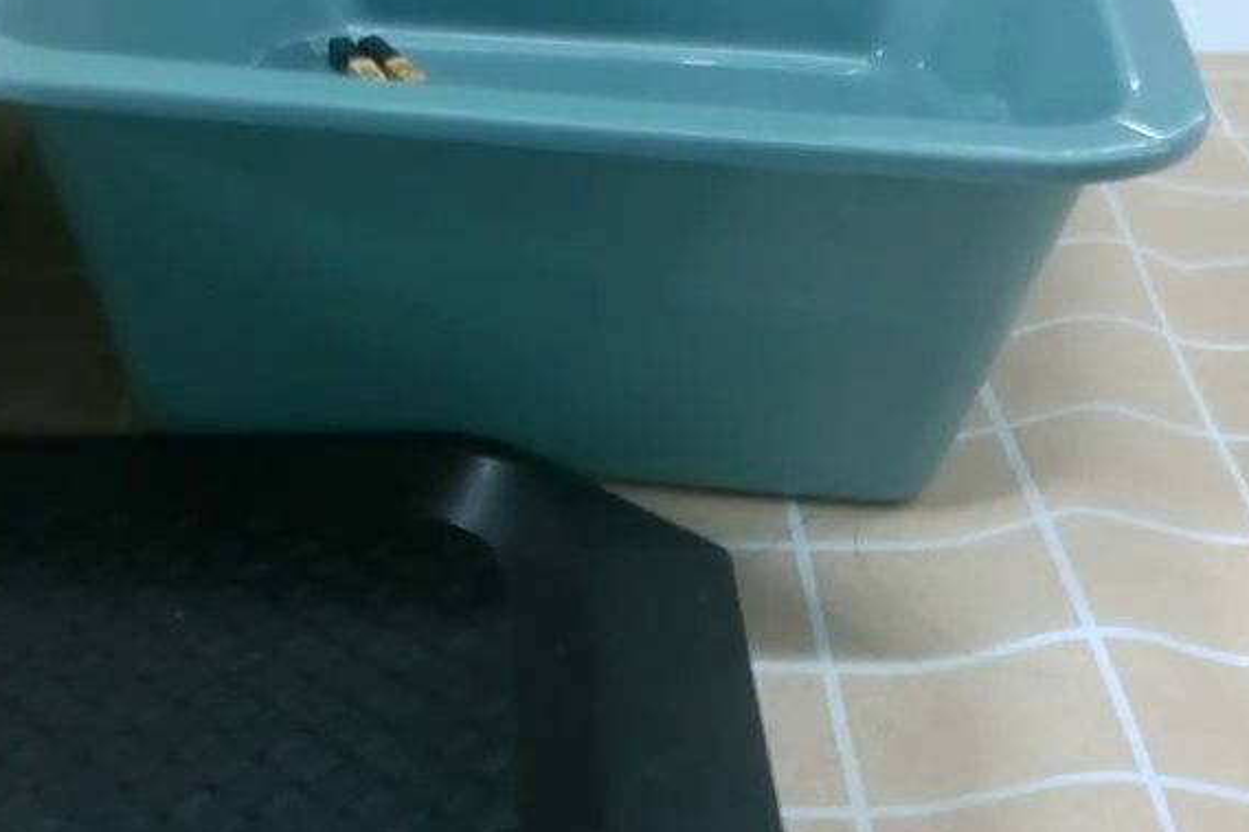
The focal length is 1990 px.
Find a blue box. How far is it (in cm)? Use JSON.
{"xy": [650, 251], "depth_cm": 37.0}
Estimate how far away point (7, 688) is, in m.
0.367
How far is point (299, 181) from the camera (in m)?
0.363
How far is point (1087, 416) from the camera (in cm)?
45.4
